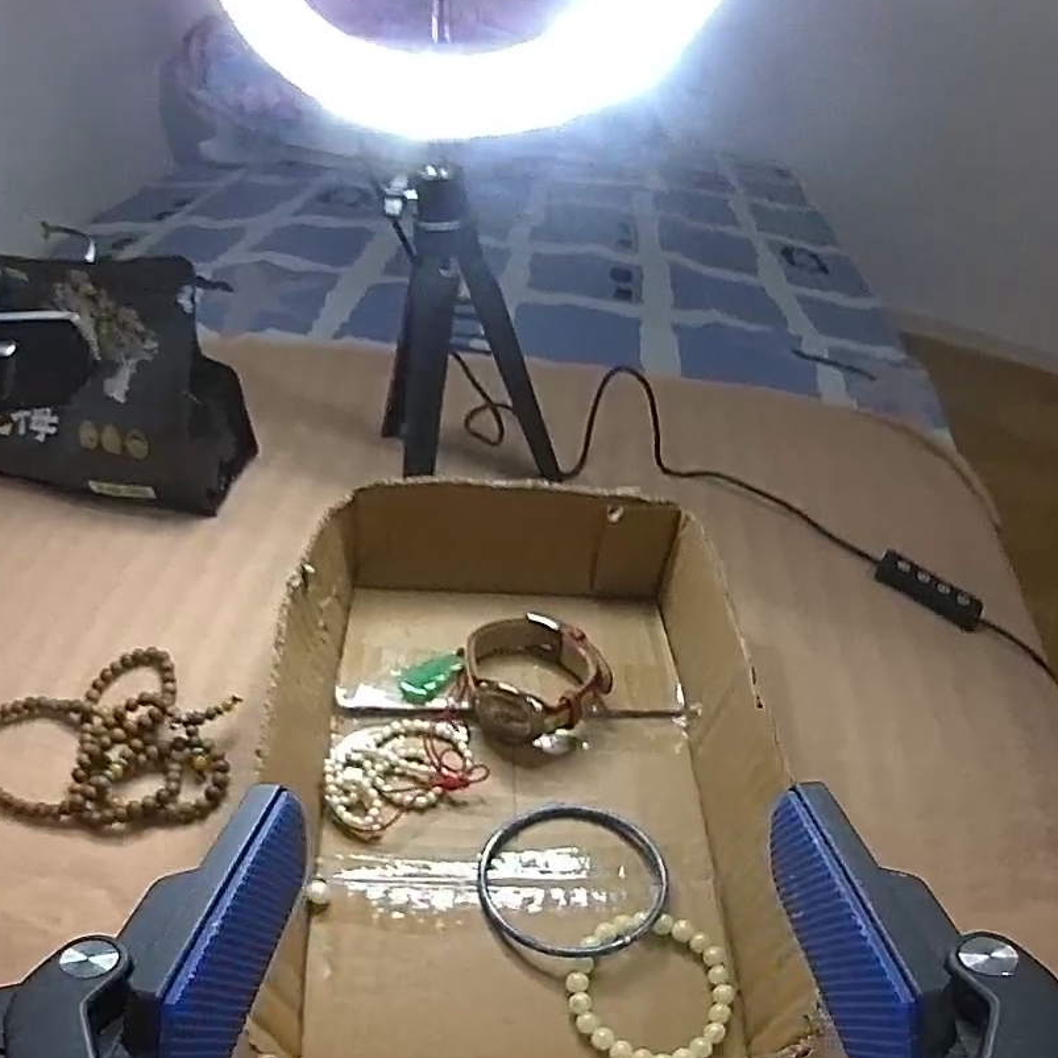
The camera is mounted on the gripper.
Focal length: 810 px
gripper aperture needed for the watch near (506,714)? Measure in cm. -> Something like 6.1 centimetres.
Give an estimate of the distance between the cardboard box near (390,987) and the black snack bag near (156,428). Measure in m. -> 0.310 metres or so.
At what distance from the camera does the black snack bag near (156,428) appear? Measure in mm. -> That's 400 millimetres.
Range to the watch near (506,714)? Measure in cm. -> I'd say 33.0 centimetres.
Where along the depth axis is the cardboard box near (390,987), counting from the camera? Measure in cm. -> That's 25.3 centimetres.
